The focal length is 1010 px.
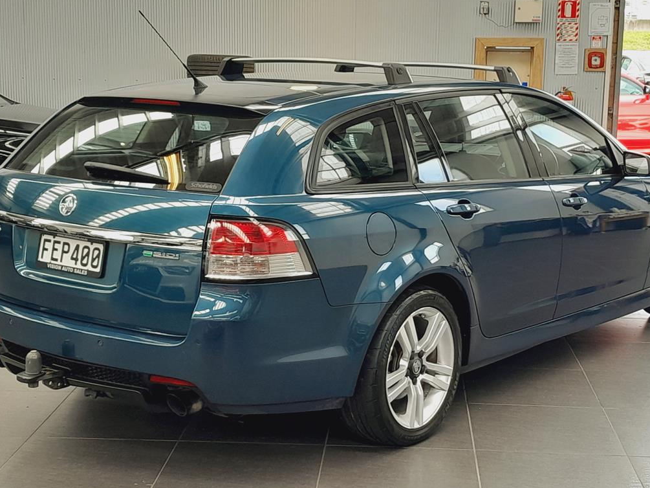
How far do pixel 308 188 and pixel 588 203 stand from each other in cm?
175

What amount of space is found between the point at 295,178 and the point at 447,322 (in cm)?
96

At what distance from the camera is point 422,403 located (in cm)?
399

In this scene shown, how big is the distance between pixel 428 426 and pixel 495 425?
1.20 ft

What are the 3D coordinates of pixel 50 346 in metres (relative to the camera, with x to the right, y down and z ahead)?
(-0.97, 0.36, 3.59)

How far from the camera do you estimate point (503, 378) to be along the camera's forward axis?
484 cm

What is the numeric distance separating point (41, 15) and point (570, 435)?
8108mm

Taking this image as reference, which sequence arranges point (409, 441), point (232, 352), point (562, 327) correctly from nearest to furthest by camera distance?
point (232, 352), point (409, 441), point (562, 327)

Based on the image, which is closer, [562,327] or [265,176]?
[265,176]

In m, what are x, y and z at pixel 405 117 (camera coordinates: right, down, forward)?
(0.32, -0.51, 4.03)

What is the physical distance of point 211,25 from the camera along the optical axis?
10400 millimetres

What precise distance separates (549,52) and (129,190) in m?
7.44

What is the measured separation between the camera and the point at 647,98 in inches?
573

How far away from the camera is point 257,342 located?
3.38 metres

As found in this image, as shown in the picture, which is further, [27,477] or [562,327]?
[562,327]

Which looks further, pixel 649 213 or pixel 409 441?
pixel 649 213

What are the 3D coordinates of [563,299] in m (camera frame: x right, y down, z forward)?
(1.10, 0.26, 4.65)

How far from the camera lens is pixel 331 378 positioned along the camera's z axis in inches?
141

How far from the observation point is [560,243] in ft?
14.8

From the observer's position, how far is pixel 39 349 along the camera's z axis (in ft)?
11.9

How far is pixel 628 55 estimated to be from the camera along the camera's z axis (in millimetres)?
20674

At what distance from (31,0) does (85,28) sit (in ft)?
2.02

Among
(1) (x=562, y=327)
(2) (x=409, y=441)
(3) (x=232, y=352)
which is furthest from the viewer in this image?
(1) (x=562, y=327)
